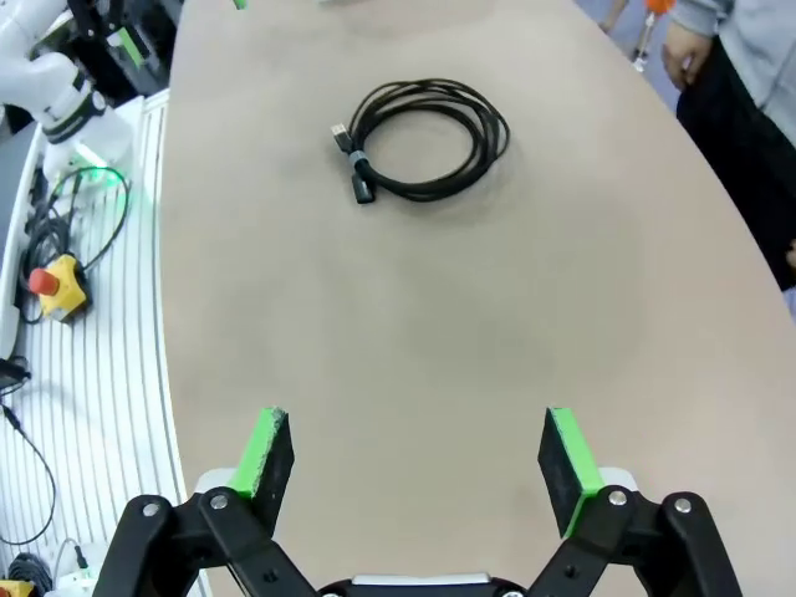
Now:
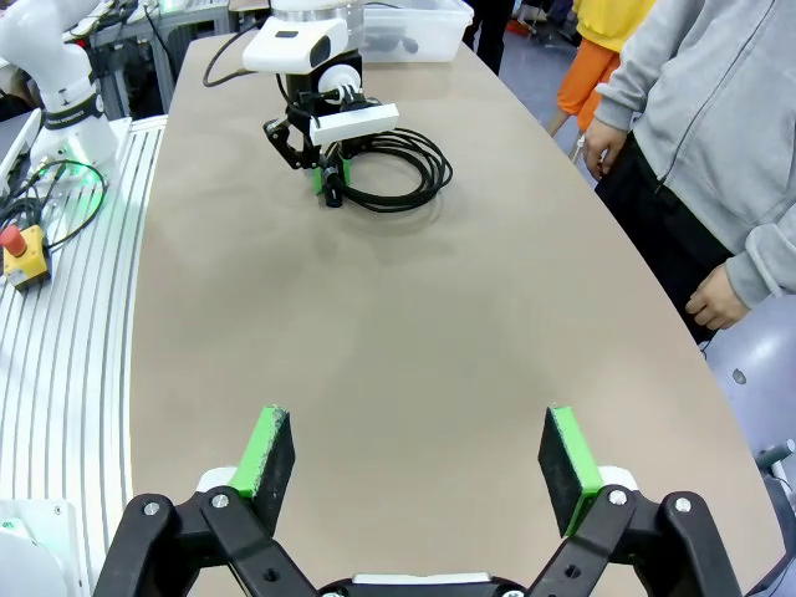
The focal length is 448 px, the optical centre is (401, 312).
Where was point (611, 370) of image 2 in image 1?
[706, 392]
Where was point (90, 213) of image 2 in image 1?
[117, 220]
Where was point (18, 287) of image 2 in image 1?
[63, 321]
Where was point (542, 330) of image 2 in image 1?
[629, 349]
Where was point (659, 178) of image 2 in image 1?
[757, 104]
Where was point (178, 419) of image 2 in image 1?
hidden
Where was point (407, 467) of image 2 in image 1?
[472, 536]
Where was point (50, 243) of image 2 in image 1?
[84, 264]
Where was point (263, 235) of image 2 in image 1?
[289, 257]
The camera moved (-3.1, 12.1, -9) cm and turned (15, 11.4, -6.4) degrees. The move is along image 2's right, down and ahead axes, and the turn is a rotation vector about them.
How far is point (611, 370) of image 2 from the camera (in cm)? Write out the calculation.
Same point in image 1: (706, 392)
Lens distortion: too large to triangulate
Depth by eye: about 41.8 cm
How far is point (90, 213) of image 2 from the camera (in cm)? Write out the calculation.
Same point in image 1: (117, 220)
Lens distortion: too large to triangulate
Depth by eye: about 66.0 cm
